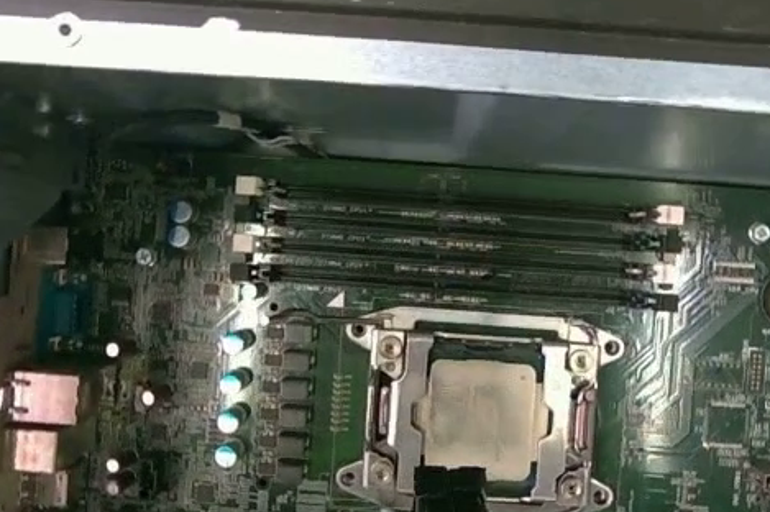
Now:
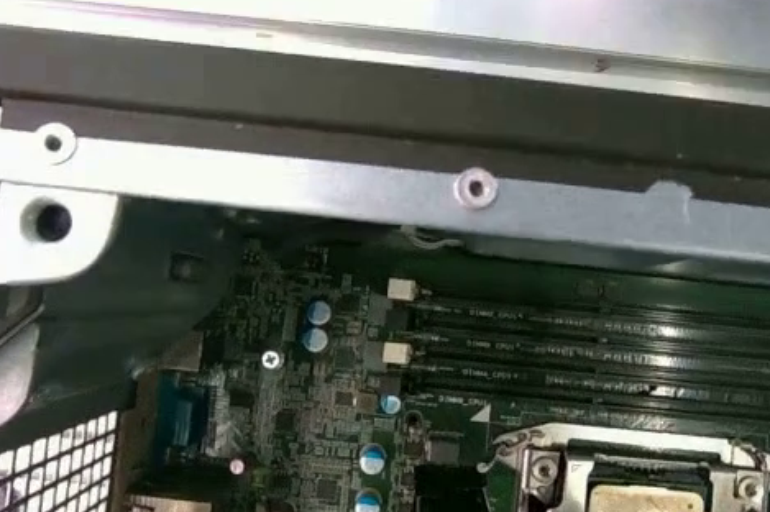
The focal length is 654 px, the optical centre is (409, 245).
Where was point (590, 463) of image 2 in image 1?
[431, 340]
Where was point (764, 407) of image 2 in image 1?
[597, 287]
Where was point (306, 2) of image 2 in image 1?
out of view
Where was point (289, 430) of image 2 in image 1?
[164, 319]
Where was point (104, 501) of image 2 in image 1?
out of view
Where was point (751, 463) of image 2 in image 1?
[585, 339]
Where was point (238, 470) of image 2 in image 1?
[114, 352]
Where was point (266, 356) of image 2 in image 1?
[140, 254]
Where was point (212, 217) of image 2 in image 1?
[24, 111]
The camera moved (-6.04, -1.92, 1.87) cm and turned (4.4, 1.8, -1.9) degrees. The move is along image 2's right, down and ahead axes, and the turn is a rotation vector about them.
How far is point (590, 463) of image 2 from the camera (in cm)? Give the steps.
Match in image 1: (431, 340)
Lens distortion: small
Without the rotation = (431, 340) rotated by (-4.4, -1.8, 1.9) degrees = (407, 392)
Disparity in x = 407 - 590 = -183 px
Pixels from centre = 407 - 409 = -2 px
Depth = (focal length * move right - pixels from centre * move ahead) / disparity = (654 * (-6.04) - (-2) * 1.87) / (-183) = (-3950.16 - (-3.74)) / (-183) = -3946.42 / (-183) = 21.6 cm
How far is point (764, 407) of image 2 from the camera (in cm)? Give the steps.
Match in image 1: (597, 287)
Lens distortion: small
Without the rotation = (597, 287) rotated by (-4.4, -1.8, 1.9) degrees = (574, 343)
Disparity in x = 574 - 764 = -190 px
Pixels from centre = 574 - 409 = 165 px
Depth = (focal length * move right - pixels from centre * move ahead) / disparity = (654 * (-6.04) - 165 * 1.87) / (-190) = (-3950.16 - 308.55) / (-190) = -4258.71 / (-190) = 22.4 cm
